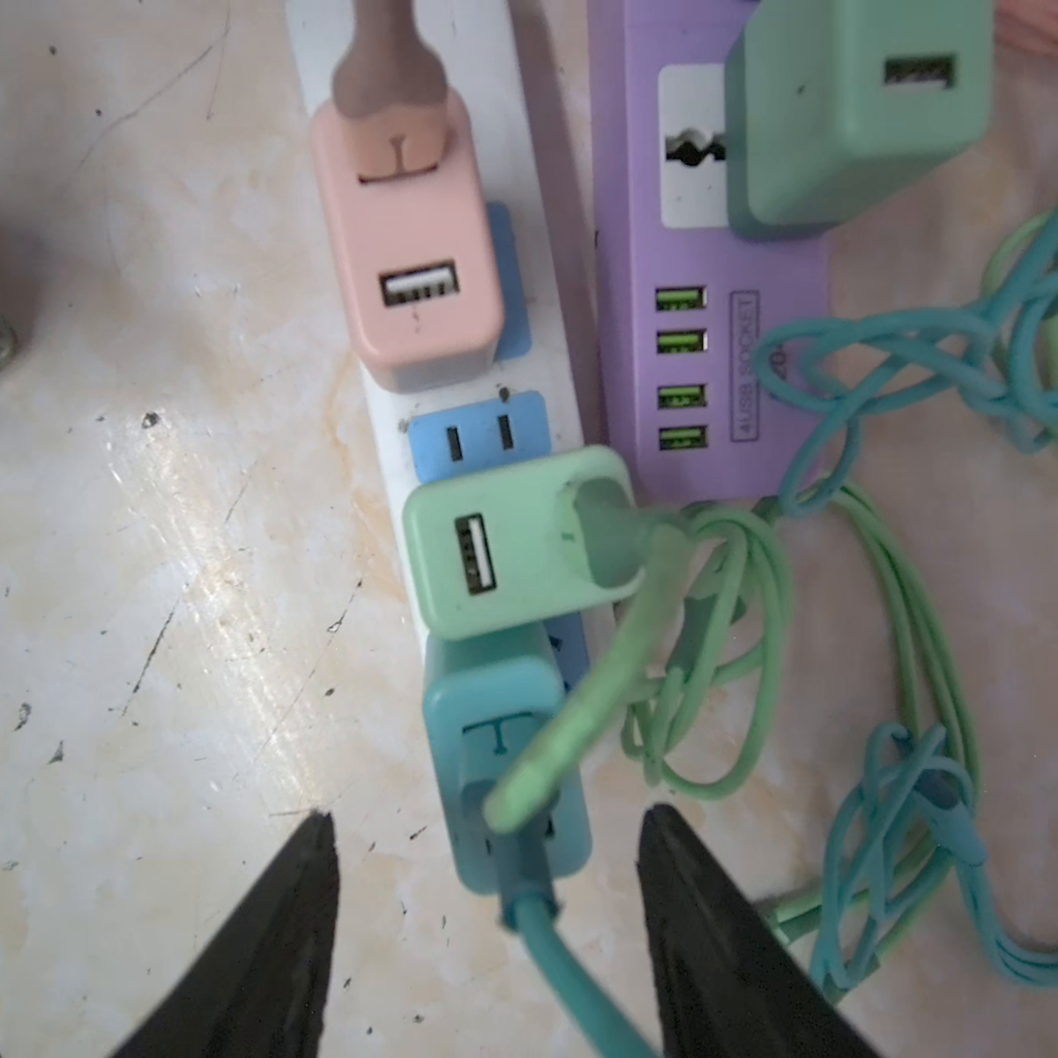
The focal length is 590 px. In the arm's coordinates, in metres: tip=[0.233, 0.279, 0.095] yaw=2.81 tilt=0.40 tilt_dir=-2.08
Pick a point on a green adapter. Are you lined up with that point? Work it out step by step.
Green adapter: pixel (855, 82)
Spot straight below the gripper: (480, 840)
Error right in the image ~ 0.062 m
Error up in the image ~ 0.113 m
Image right, in the arm's axes = (cos(yaw), sin(yaw)) = (cos(2.81), sin(2.81)) = (-0.946, 0.326)
Image up, in the arm's axes = (-sin(yaw), cos(yaw)) = (-0.326, -0.946)
Move = error right * image right + error up * image up = 0.062 * (-0.946, 0.326) + 0.113 * (-0.326, -0.946) = (-0.095, -0.087) m
Goal = tip + move = (0.233, 0.279) + (-0.095, -0.087) = (0.138, 0.192) m
Length of the move = sqrt((-0.095)**2 + (-0.087)**2) = 0.129 m
Lined up (within 0.02 m)? 0.129 >= 0.02, so no
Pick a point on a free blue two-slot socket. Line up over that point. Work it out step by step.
Free blue two-slot socket: pixel (485, 435)
Spot straight below the gripper: (480, 840)
Error right in the image ~ 0.005 m
Error up in the image ~ 0.061 m
Image right, in the arm's axes = (cos(yaw), sin(yaw)) = (cos(2.81), sin(2.81)) = (-0.946, 0.326)
Image up, in the arm's axes = (-sin(yaw), cos(yaw)) = (-0.326, -0.946)
Move = error right * image right + error up * image up = 0.005 * (-0.946, 0.326) + 0.061 * (-0.326, -0.946) = (-0.025, -0.056) m
Goal = tip + move = (0.233, 0.279) + (-0.025, -0.056) = (0.208, 0.223) m
Length of the move = sqrt((-0.025)**2 + (-0.056)**2) = 0.061 m
Already lined up (within 0.02 m)? 0.061 >= 0.02, so no
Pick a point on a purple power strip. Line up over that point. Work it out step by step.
Purple power strip: pixel (714, 450)
Spot straight below the gripper: (480, 840)
Error right in the image ~ 0.061 m
Error up in the image ~ 0.058 m
Image right, in the arm's axes = (cos(yaw), sin(yaw)) = (cos(2.81), sin(2.81)) = (-0.946, 0.326)
Image up, in the arm's axes = (-sin(yaw), cos(yaw)) = (-0.326, -0.946)
Move = error right * image right + error up * image up = 0.061 * (-0.946, 0.326) + 0.058 * (-0.326, -0.946) = (-0.077, -0.035) m
Goal = tip + move = (0.233, 0.279) + (-0.077, -0.035) = (0.156, 0.244) m
Length of the move = sqrt((-0.077)**2 + (-0.035)**2) = 0.085 m
Already lined up (within 0.02 m)? 0.085 >= 0.02, so no
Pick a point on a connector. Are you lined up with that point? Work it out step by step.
Connector: pixel (408, 226)
Spot straight below the gripper: (480, 840)
Error right in the image ~ -0.010 m
Error up in the image ~ 0.092 m
Image right, in the arm's axes = (cos(yaw), sin(yaw)) = (cos(2.81), sin(2.81)) = (-0.946, 0.326)
Image up, in the arm's axes = (-sin(yaw), cos(yaw)) = (-0.326, -0.946)
Move = error right * image right + error up * image up = -0.010 * (-0.946, 0.326) + 0.092 * (-0.326, -0.946) = (-0.021, -0.090) m
Goal = tip + move = (0.233, 0.279) + (-0.021, -0.090) = (0.212, 0.189) m
Length of the move = sqrt((-0.021)**2 + (-0.090)**2) = 0.092 m
Lined up (within 0.02 m)? 0.092 >= 0.02, so no
